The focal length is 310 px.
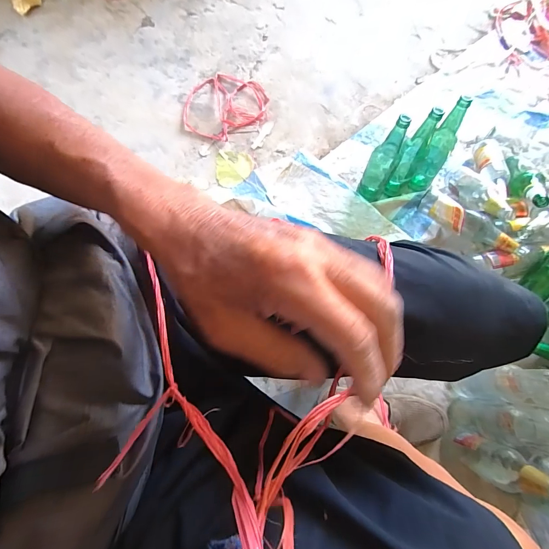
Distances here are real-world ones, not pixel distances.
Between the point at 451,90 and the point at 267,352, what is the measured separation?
1.249 meters

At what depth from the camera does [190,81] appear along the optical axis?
1047 millimetres

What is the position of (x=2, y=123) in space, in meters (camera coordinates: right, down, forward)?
(-0.198, -0.110, 0.225)

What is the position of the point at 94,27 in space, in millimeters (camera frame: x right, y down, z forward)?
(-678, -931, 1166)

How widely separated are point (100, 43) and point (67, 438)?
4.653ft

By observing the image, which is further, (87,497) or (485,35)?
(485,35)

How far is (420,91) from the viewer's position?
103.7cm

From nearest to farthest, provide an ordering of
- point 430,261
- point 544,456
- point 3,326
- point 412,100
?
point 3,326 → point 430,261 → point 544,456 → point 412,100

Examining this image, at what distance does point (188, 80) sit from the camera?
1.055 metres

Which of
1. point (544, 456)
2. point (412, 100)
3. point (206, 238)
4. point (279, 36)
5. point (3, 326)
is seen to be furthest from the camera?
point (279, 36)

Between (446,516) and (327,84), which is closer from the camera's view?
(446,516)

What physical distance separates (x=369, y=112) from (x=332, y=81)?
0.168 metres

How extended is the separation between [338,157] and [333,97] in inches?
9.97

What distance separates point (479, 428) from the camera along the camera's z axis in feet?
2.087

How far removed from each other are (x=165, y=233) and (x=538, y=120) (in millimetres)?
1323

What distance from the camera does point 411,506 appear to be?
0.781 feet

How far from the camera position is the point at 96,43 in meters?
1.147

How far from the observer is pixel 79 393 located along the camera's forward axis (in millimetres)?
239

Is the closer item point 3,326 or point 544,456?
point 3,326

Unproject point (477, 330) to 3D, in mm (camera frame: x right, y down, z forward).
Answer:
(153, 42, 233)

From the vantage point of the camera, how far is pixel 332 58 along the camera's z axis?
1058 mm

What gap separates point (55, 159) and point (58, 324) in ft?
0.412

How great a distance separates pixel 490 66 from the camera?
3.514 ft
